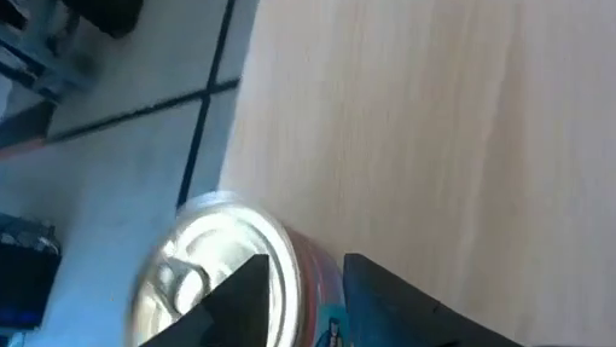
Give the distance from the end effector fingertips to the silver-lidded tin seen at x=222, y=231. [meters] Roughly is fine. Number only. 0.05
